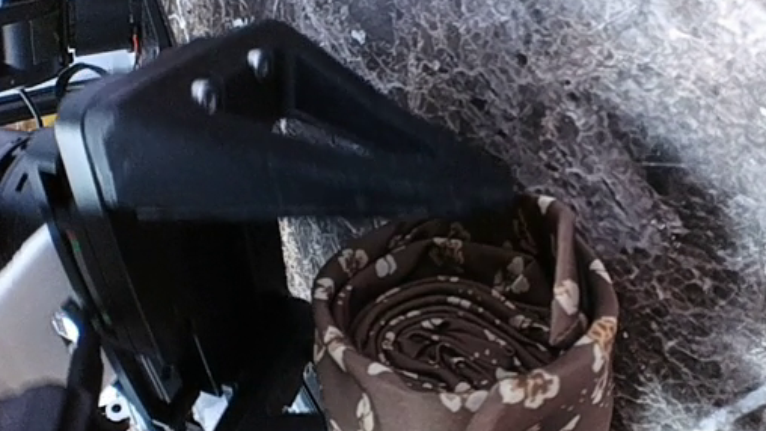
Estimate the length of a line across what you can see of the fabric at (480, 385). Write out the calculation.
Physical span ≈ 5.3 cm
Endpoints: (321, 385), (611, 385)
Span in the image = 611 - 321 = 290 px
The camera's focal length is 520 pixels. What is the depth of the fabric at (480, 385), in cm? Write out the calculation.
Depth = focal length * physical span / span in the image = 520 * 5.3 / 290 = 9.5 cm
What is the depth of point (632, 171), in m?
0.10
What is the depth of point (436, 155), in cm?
10.4
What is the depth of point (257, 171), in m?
0.09
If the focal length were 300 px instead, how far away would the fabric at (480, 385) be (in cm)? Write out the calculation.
Depth = focal length * physical span / span in the image = 300 * 5.3 / 290 = 5.5 cm
